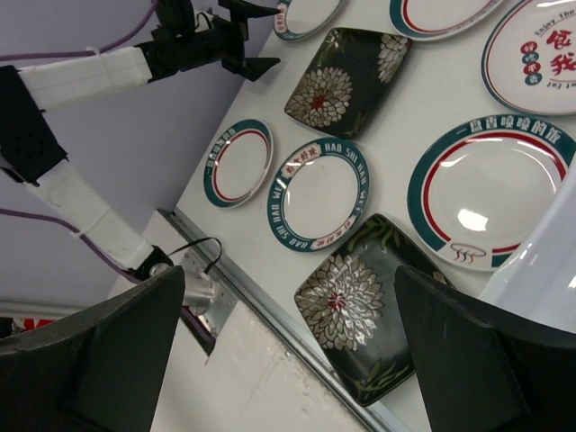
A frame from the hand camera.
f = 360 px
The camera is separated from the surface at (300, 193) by 62.6 cm.
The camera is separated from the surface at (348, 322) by 50.4 cm.
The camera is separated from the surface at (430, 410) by 11.3 cm.
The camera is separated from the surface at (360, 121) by 57.7 cm.
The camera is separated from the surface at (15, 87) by 40.5 cm.
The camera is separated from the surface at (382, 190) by 53.6 cm.
